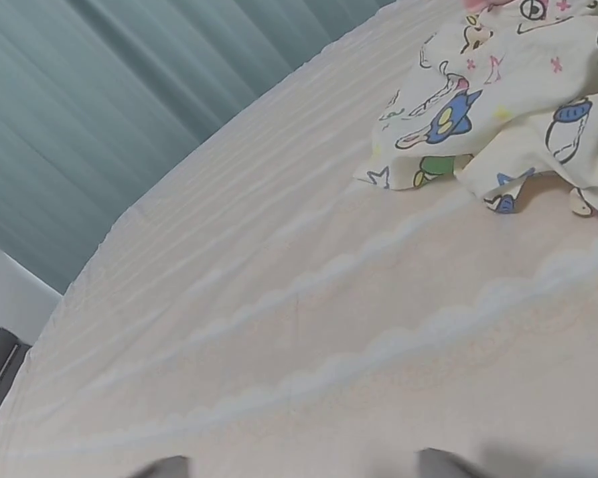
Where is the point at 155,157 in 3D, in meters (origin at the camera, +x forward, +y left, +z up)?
(1.555, 0.670, 0.390)

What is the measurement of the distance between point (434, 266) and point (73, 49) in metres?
1.703

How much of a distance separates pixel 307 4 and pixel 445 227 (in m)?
1.306

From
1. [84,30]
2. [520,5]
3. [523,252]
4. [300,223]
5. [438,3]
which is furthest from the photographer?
[84,30]

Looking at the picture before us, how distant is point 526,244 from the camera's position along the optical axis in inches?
5.78

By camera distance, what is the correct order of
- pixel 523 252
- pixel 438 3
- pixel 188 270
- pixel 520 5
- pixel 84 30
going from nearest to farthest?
pixel 523 252 → pixel 520 5 → pixel 188 270 → pixel 438 3 → pixel 84 30

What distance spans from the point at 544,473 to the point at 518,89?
0.163 m

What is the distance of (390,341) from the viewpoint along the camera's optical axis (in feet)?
0.525

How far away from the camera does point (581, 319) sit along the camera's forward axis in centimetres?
10.8

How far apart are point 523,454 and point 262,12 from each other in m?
1.451

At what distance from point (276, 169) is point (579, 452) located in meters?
0.417

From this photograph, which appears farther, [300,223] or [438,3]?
[438,3]

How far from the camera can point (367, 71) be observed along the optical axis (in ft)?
1.670

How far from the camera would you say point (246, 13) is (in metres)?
1.194

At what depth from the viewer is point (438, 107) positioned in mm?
211

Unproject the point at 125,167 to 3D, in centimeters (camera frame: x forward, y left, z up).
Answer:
(158.8, 84.0, 36.5)

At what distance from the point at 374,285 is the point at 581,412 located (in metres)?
0.122

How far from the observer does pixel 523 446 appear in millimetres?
92

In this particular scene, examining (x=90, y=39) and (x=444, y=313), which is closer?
(x=444, y=313)

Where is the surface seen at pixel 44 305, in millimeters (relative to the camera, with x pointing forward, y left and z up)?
(2056, 1780, -422)

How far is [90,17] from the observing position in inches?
46.17

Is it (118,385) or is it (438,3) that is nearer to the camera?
(118,385)

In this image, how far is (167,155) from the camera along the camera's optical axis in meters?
1.552
